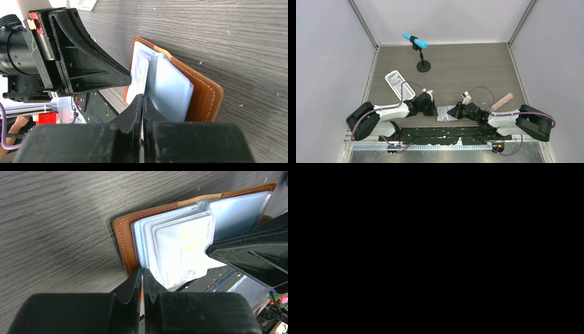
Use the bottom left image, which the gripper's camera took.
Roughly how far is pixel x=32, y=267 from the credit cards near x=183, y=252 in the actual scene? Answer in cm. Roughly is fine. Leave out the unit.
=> 12
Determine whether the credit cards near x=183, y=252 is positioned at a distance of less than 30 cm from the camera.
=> Yep.
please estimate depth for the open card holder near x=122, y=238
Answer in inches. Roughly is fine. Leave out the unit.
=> 5
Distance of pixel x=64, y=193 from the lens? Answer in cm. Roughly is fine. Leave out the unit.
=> 9
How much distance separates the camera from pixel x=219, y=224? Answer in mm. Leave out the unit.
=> 145
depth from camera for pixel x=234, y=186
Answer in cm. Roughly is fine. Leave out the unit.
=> 19
